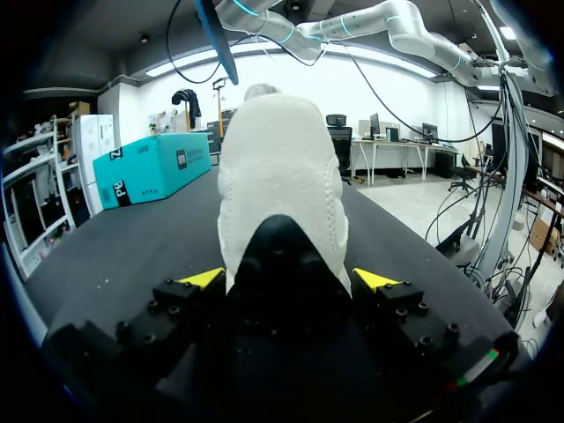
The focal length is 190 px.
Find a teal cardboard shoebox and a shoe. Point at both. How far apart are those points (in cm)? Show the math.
Teal cardboard shoebox: at (147, 169), depth ≈ 34.3 cm
Shoe: at (278, 166), depth ≈ 6.4 cm
Difference in the image plane ≈ 33.3 cm
Depth difference = 34.3 - 6.4 = 27.9 cm
Straight-line distance = √(difference in the image plane² + depth difference²) = √(33.3² + 27.9²) = 43.4 cm
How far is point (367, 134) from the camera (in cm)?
310.8
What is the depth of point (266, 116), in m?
0.064
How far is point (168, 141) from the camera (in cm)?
38.1
